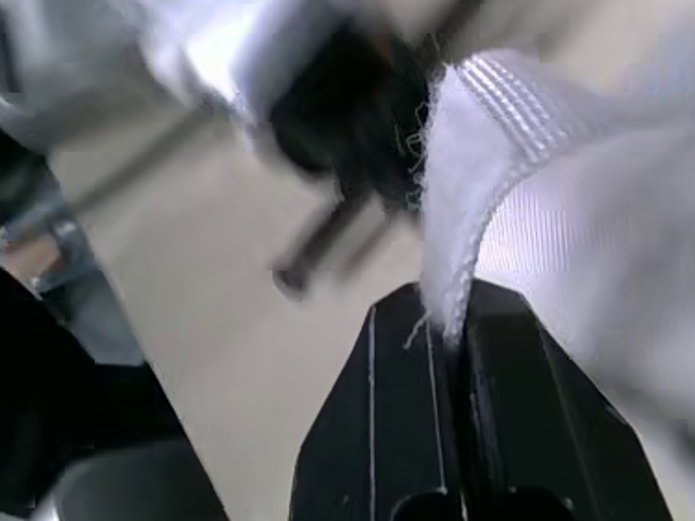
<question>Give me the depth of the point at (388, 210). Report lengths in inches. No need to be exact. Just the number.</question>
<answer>10</answer>
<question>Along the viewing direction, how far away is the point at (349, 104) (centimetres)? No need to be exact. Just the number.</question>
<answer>21</answer>
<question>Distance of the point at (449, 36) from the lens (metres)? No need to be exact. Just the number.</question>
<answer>0.28</answer>
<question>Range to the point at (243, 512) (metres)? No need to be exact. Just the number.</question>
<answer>0.24</answer>
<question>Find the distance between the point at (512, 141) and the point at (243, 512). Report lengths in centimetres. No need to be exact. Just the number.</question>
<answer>20</answer>
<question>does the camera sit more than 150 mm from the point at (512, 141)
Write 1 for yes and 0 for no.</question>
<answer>0</answer>
